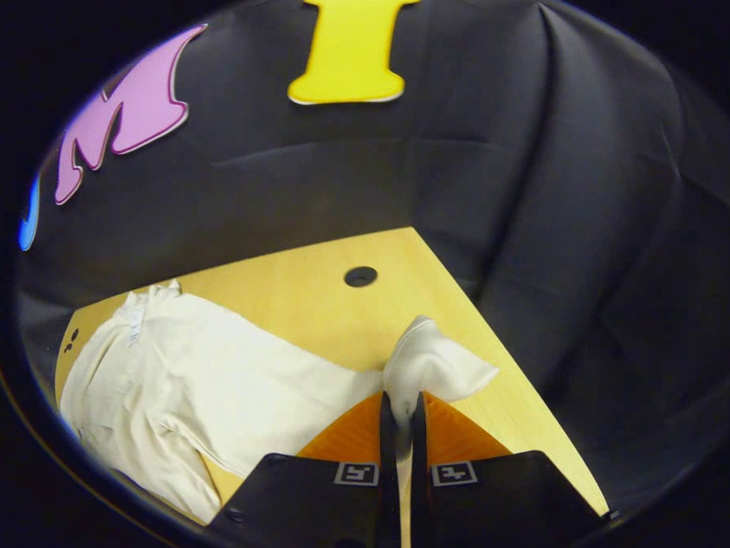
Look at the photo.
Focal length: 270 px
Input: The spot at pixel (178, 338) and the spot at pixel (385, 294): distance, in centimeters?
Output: 34.8 cm
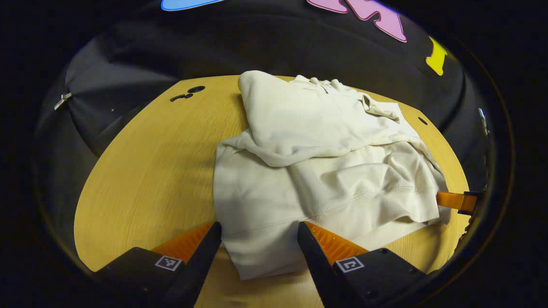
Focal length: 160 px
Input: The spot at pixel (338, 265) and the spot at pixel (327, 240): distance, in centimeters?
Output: 4.1 cm
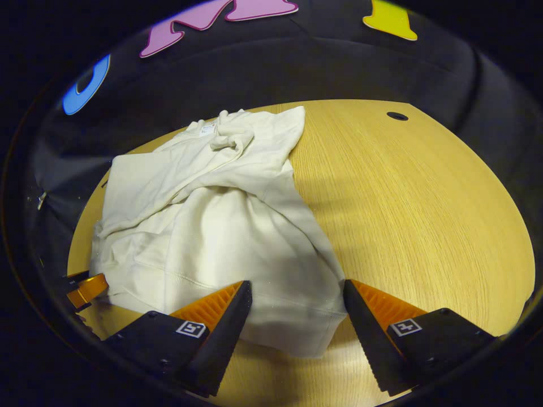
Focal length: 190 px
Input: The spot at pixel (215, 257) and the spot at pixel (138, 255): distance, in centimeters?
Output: 9.8 cm
